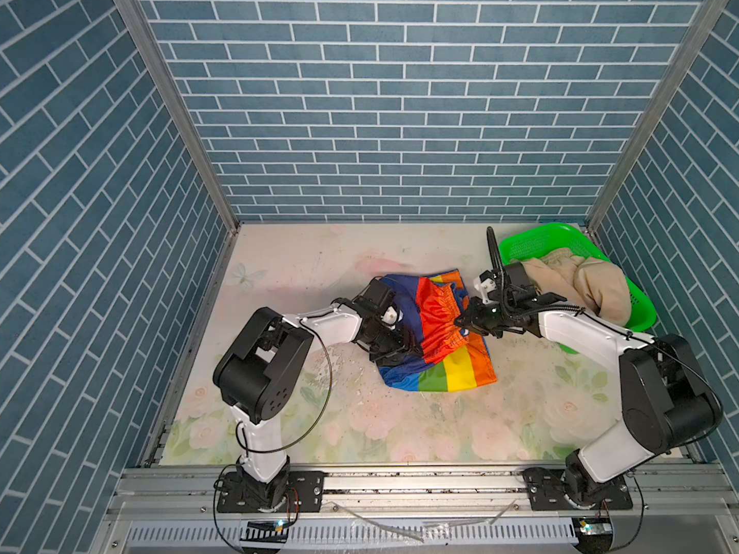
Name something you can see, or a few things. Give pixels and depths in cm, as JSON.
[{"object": "aluminium base rail", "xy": [708, 492], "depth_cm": 76.5}]
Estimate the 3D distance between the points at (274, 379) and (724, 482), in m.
0.928
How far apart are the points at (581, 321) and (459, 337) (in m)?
0.321
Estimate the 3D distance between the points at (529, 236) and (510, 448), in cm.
57.9
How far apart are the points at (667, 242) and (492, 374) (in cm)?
54.4
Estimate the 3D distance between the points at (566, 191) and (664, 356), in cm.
78.8
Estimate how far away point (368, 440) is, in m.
0.818
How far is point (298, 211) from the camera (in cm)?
124.6
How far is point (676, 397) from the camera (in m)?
0.464
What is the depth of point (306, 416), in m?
0.852
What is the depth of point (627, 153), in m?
1.057
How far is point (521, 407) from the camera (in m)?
0.871
